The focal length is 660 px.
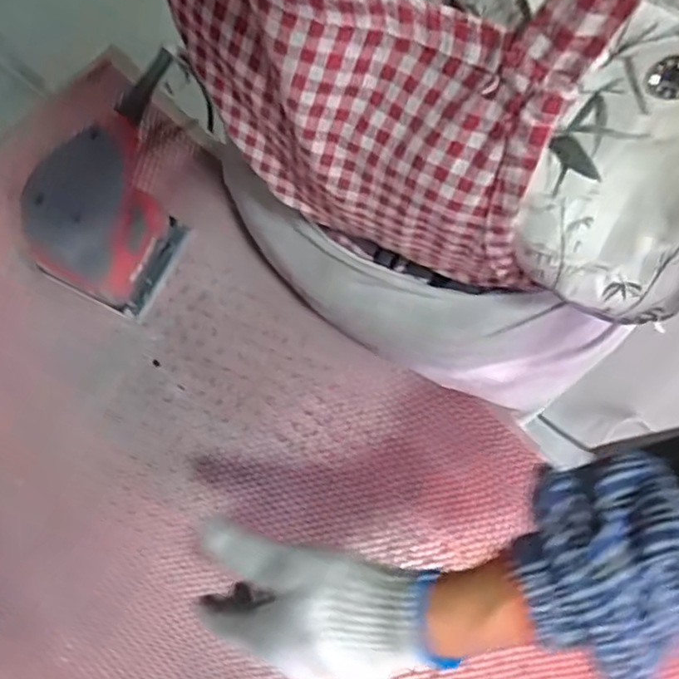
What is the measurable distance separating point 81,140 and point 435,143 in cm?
35.2

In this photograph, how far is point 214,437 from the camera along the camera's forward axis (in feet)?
1.869

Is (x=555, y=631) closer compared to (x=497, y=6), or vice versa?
(x=497, y=6)

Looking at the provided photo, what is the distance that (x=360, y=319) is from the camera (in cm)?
47.9

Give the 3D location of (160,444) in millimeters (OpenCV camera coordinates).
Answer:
(-157, 92, 564)

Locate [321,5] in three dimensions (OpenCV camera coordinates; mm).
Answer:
(-7, -110, 226)

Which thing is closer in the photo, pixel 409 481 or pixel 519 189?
pixel 519 189

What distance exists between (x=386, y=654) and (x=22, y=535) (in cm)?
36.7

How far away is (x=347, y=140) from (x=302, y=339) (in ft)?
1.109

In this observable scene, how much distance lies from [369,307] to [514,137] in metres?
0.247

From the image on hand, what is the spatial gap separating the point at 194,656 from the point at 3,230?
424 mm

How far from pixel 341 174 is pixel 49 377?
40.4 centimetres

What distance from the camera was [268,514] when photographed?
55.8cm

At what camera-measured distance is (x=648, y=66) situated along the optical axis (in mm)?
204

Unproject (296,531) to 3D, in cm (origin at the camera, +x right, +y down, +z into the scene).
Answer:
(-3.7, 16.4, 55.7)

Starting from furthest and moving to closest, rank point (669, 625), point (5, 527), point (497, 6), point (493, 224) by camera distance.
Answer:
1. point (5, 527)
2. point (669, 625)
3. point (493, 224)
4. point (497, 6)

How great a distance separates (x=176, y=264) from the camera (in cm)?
59.7

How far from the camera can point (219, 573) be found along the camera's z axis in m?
0.538

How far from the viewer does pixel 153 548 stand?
0.542 meters

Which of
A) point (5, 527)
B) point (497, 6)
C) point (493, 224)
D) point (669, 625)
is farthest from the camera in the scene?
point (5, 527)

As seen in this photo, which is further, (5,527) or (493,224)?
(5,527)

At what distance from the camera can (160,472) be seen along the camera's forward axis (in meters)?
0.556

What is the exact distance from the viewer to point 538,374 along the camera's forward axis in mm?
542
